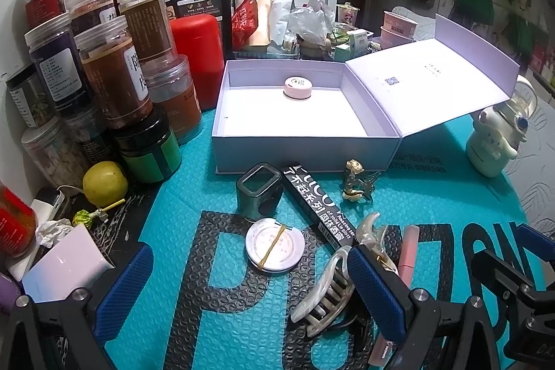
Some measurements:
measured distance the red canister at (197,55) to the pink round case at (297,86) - 17.6 cm.
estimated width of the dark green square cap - 4.7 cm.
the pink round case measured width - 5.0 cm.
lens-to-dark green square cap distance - 21.2 cm.
